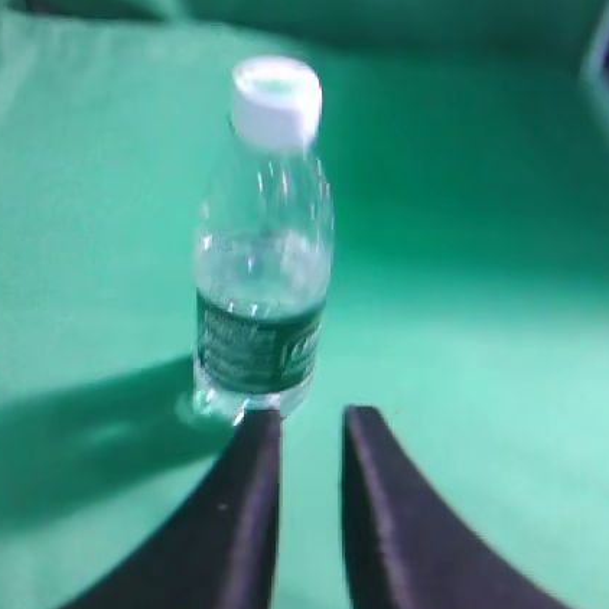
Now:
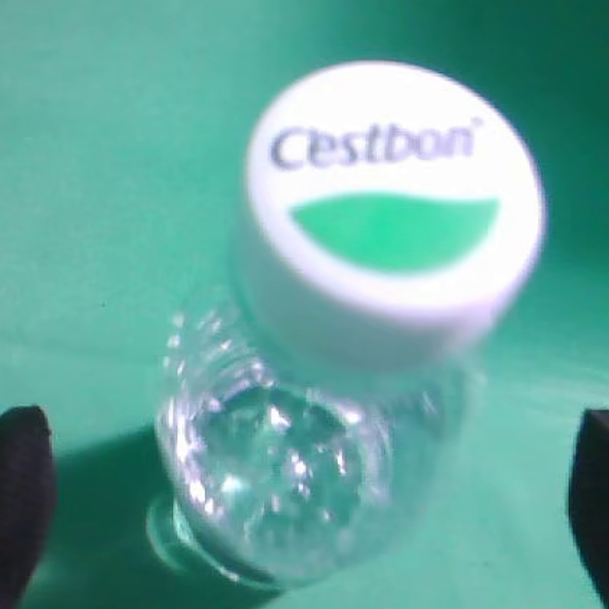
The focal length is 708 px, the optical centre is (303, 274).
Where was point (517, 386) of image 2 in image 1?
[404, 329]
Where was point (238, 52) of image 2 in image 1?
[214, 176]
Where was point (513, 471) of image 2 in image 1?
[404, 370]
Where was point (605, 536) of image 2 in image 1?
on the gripper
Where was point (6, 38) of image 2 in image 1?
[70, 178]
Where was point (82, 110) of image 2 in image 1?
[120, 210]
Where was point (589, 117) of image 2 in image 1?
[437, 196]
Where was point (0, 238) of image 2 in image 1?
[75, 275]
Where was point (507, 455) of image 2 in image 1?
[400, 363]
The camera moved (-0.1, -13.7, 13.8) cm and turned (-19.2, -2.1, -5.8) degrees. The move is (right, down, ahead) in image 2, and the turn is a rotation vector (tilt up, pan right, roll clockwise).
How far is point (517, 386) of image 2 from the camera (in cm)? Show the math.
In image 1: (404, 329)
Lens distortion: small
With the camera's turn undone = (404, 329) rotated by (19.2, 2.1, 5.8) degrees = (440, 99)
Shift in y = 99 - 386 = -287 px
Pixels from centre = 99 - 274 = -175 px
Depth = (focal length * move down - pixels from centre * move ahead) / shift = (708 * (-13.7) - (-175) * 13.8) / (-287) = (-9699.6 - (-2415)) / (-287) = -7284.6 / (-287) = 25.4 cm
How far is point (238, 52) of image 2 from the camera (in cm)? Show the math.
In image 1: (214, 176)
Lens distortion: small
With the camera's turn undone = (214, 176) rotated by (19.2, 2.1, 5.8) degrees = (256, -95)
Shift in y = -95 - 52 = -147 px
Pixels from centre = -95 - 274 = -369 px
Depth = (focal length * move down - pixels from centre * move ahead) / shift = (708 * (-13.7) - (-369) * 13.8) / (-147) = (-9699.6 - (-5092.2)) / (-147) = -4607.4 / (-147) = 31.3 cm
